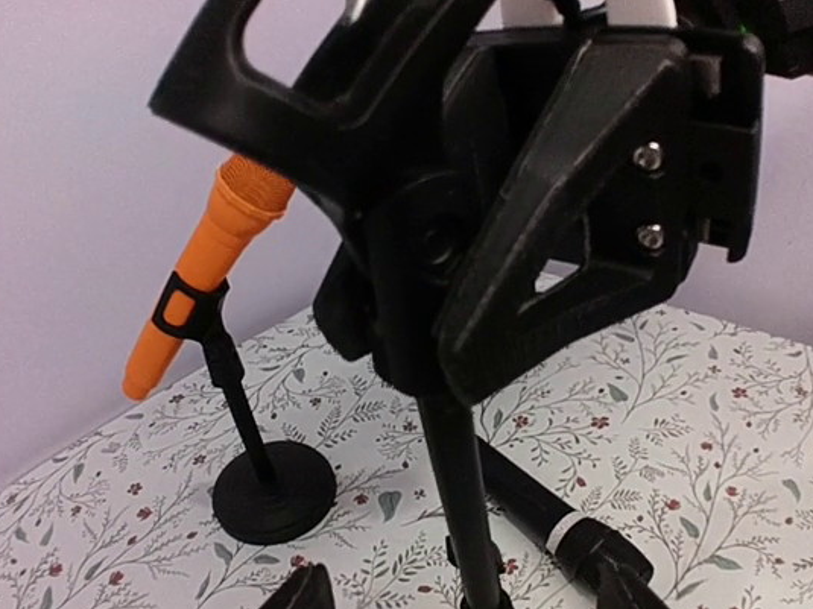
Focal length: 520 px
**Question:** If a tracker's offset is estimated x minus true x (rightward positive), and it put the estimate on the orange microphone at (251, 196) when the truth was the black microphone at (582, 542), is the offset negative or positive?
**Answer:** negative

**Question:** Which way would a fan aimed from the orange microphone at (251, 196) at the black microphone at (582, 542) push the air, right or left as seen by the camera?
**Answer:** right

